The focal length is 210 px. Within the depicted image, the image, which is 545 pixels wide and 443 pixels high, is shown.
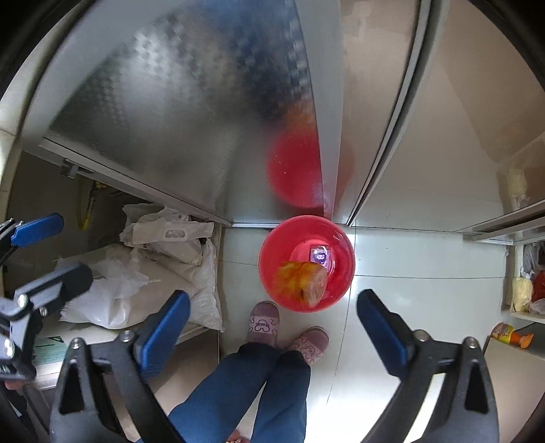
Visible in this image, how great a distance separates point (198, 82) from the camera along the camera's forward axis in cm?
8.9

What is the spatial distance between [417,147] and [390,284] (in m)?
0.540

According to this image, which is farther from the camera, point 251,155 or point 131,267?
point 131,267

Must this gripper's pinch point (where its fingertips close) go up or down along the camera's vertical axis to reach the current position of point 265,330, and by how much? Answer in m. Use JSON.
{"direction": "down", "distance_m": 0.256}

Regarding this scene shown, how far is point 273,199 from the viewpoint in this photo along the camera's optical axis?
1.156 feet

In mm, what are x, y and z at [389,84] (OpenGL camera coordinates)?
(61, 79, -78)

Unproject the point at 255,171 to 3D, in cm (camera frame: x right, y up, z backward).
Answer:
(-2.2, 6.9, -23.2)

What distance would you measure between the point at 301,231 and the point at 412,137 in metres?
0.373

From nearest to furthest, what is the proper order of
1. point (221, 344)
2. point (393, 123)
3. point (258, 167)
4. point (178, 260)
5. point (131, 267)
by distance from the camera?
point (393, 123)
point (258, 167)
point (131, 267)
point (178, 260)
point (221, 344)

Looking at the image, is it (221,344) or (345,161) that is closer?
(345,161)

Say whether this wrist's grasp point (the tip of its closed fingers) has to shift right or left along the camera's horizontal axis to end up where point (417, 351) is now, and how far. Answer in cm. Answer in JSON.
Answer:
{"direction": "right", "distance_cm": 5.4}

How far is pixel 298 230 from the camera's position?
0.474 m

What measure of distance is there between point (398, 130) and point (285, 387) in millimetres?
504

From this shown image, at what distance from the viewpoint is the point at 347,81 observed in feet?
0.276

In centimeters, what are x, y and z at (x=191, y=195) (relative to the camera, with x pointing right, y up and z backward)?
(-14.4, 6.4, -33.6)

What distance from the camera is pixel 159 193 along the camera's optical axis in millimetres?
315

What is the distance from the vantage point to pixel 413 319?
1.708 feet

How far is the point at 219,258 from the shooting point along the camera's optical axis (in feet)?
2.263

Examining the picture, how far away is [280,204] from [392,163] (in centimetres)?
23.7

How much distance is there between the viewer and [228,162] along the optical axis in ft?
0.682

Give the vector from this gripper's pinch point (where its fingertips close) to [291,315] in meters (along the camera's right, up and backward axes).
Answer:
(0.052, -0.226, -0.487)

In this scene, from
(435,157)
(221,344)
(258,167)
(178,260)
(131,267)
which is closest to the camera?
(435,157)

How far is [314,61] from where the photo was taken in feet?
0.238

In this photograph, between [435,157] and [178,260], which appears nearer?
[435,157]

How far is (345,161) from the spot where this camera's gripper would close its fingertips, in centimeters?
13.2

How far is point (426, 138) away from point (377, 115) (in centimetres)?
5.3

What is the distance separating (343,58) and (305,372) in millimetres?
567
